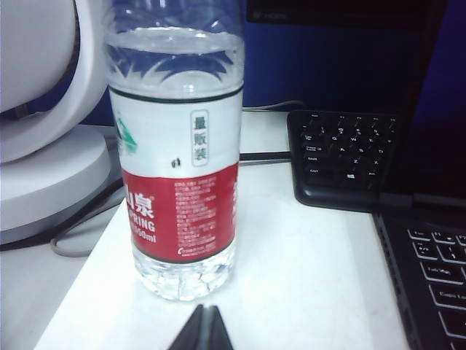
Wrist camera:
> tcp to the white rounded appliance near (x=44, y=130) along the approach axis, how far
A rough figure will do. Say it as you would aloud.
twenty-three centimetres
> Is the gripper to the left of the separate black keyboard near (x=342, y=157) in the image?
yes
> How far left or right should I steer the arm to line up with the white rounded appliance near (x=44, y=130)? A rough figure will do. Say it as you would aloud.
left: eighteen centimetres
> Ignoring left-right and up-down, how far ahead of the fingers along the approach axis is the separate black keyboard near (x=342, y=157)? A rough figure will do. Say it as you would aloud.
twenty-two centimetres
